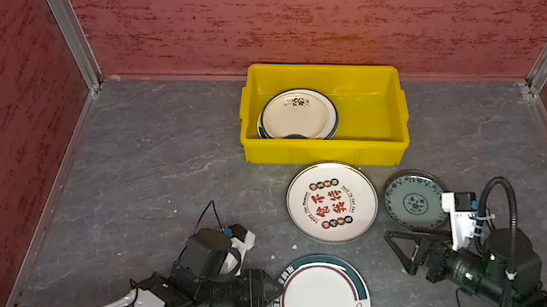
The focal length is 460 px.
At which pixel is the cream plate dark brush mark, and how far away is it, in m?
(289, 113), 1.112 m
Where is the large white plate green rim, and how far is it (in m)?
(324, 306), 0.856 m
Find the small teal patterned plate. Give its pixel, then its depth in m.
(412, 200), 1.010 m
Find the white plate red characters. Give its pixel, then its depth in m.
(333, 202), 1.004 m
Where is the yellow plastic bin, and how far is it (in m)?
(373, 112), 1.150 m
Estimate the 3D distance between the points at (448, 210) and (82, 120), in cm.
95.1
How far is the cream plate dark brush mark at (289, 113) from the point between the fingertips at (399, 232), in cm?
42.1
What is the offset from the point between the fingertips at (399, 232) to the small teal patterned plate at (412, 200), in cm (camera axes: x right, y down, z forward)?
7.3, -2.2, 20.2
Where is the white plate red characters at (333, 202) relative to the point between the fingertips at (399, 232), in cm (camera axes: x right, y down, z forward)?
-10.0, -1.9, 19.6
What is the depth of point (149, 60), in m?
1.241
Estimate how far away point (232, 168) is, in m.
1.069
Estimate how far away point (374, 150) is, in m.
1.020
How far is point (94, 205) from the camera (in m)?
0.998
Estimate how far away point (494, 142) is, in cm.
112.8
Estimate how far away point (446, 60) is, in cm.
123.8
